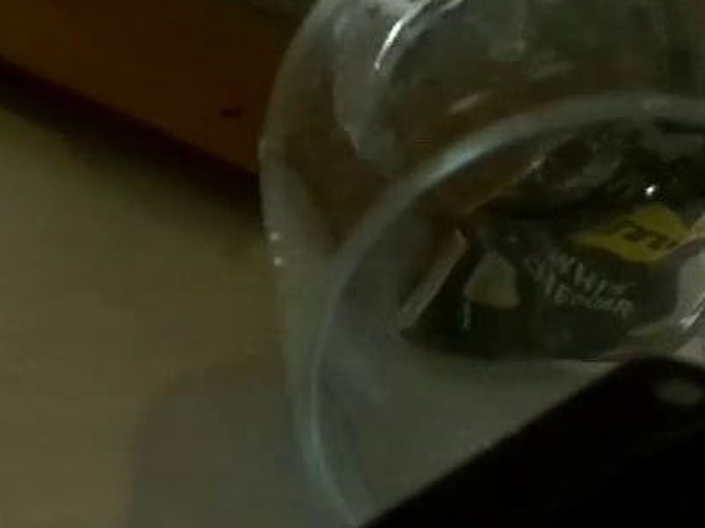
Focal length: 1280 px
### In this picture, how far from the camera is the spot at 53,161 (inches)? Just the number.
19.4

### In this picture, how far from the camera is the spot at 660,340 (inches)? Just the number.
7.7

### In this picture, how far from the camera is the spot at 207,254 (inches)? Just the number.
20.1

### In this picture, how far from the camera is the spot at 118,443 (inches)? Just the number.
17.0

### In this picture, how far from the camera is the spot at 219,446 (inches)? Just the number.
17.9

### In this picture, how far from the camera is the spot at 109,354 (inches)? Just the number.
17.8

